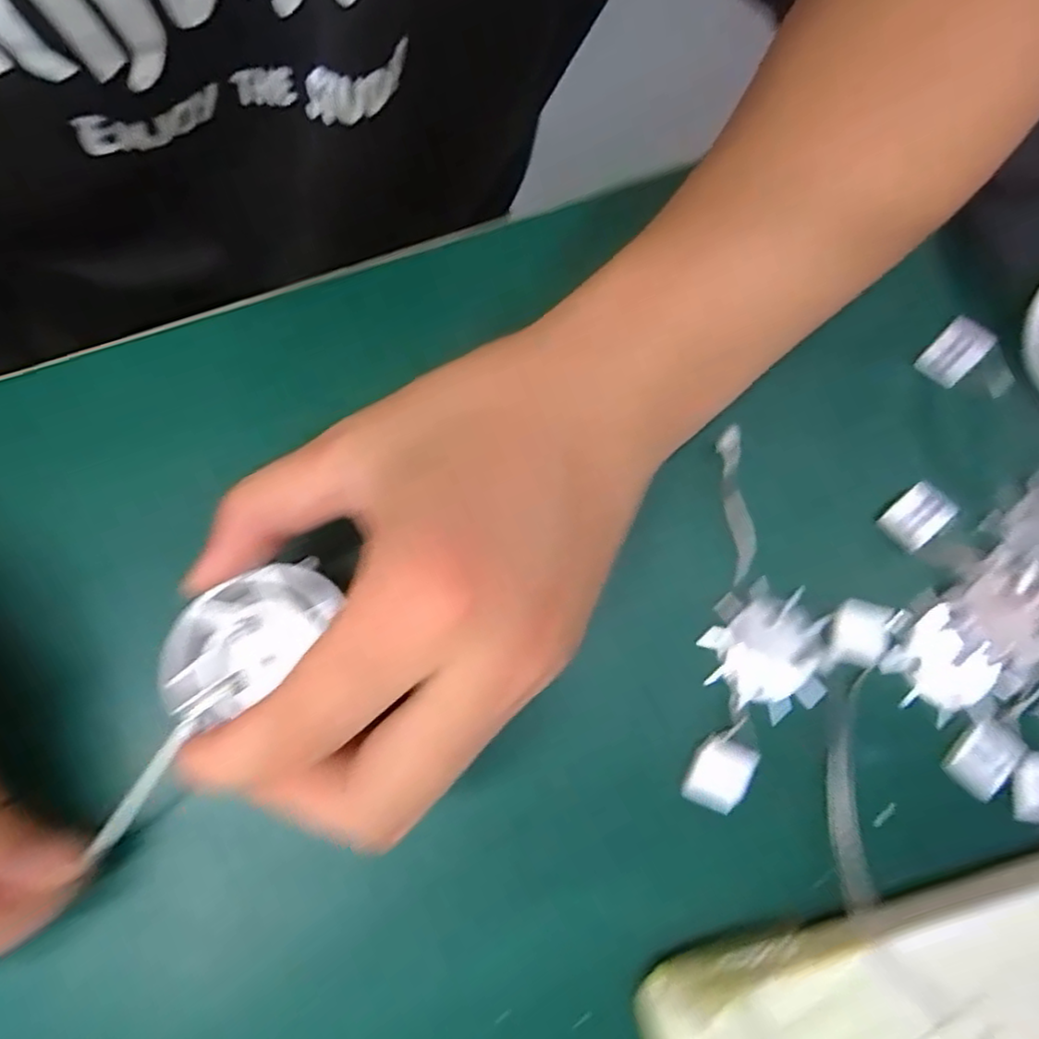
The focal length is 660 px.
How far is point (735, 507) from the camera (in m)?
0.220
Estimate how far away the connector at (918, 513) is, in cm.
22.2
